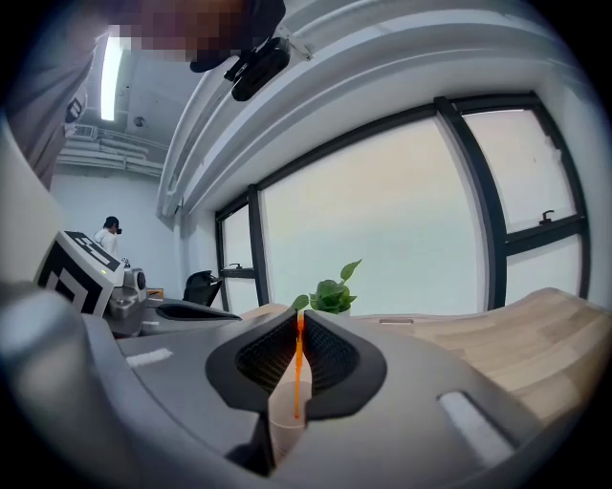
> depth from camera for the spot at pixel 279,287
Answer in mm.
roughly 1226 mm
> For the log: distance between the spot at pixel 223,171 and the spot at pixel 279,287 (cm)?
roughly 124.7 cm
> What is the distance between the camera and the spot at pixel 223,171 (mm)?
roughly 1233 mm
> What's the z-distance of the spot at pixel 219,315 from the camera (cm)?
roughly 14.4 cm
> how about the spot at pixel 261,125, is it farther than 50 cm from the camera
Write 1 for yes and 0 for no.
1
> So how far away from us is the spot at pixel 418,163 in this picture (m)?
roughly 0.621 m
